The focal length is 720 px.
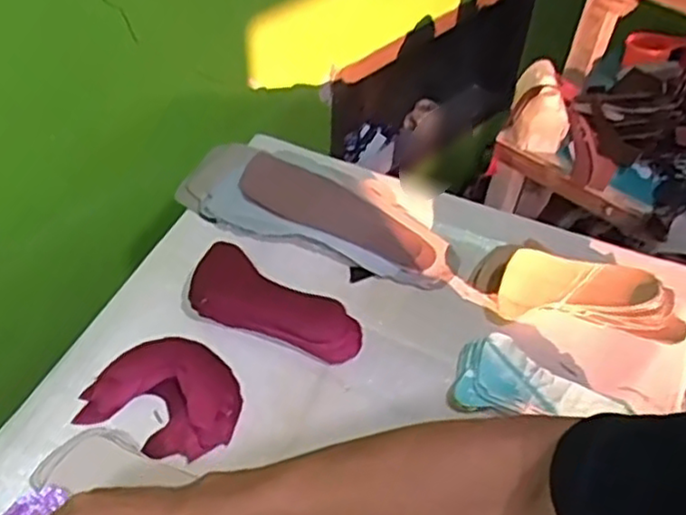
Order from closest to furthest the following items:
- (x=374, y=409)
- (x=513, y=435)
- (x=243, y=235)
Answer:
(x=513, y=435), (x=374, y=409), (x=243, y=235)

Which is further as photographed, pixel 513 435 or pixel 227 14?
pixel 227 14

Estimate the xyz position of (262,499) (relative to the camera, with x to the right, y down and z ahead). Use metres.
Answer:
(-0.049, 0.149, 0.433)

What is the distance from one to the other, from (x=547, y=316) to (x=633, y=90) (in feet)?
1.84

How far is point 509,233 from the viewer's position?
868mm

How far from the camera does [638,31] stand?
46.79 inches

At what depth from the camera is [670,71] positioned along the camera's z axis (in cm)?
117.8

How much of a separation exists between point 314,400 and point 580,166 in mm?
642

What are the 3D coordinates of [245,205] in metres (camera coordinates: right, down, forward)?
(-0.119, -0.062, 0.868)

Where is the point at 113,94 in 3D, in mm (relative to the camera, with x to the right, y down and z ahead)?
(-337, -239, 1042)

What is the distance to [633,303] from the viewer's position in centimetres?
78.4

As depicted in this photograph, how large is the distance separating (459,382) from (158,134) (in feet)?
2.27

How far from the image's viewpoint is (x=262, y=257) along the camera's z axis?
873mm

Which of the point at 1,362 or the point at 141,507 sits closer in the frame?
the point at 141,507

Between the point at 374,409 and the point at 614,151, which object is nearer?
the point at 374,409

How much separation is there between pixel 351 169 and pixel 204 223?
0.20 m

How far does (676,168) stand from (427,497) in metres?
0.84

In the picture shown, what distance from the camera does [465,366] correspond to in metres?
0.74

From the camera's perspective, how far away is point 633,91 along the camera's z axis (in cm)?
119.3

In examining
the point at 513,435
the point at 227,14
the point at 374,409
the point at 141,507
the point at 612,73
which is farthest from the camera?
the point at 612,73

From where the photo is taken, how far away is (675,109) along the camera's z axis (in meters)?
1.12

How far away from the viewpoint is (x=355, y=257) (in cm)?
84.7

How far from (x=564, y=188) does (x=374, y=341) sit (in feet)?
1.75
